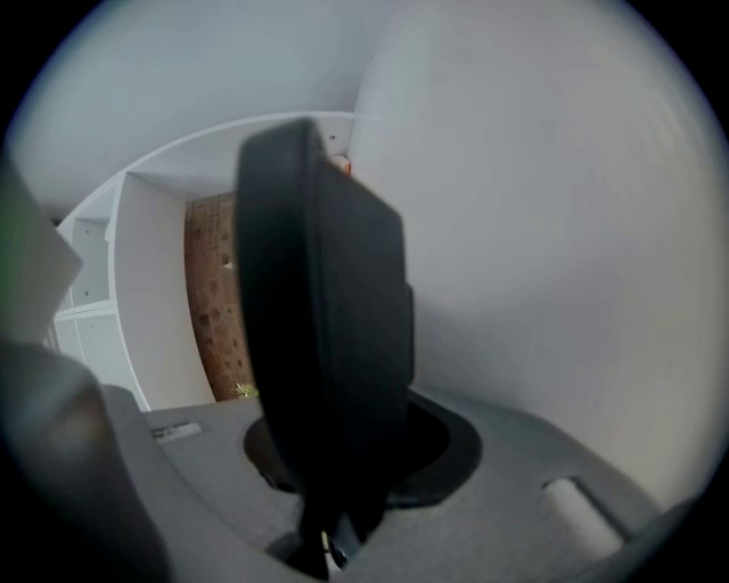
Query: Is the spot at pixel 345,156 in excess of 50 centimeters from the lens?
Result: No
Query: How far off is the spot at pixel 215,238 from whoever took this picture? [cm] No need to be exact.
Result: 46 centimeters
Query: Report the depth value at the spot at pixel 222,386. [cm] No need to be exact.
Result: 48 centimeters
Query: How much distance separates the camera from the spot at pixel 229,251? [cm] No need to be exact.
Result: 47 centimeters
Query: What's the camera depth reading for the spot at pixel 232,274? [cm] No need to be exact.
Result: 48 centimeters
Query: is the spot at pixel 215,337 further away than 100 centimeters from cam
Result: No
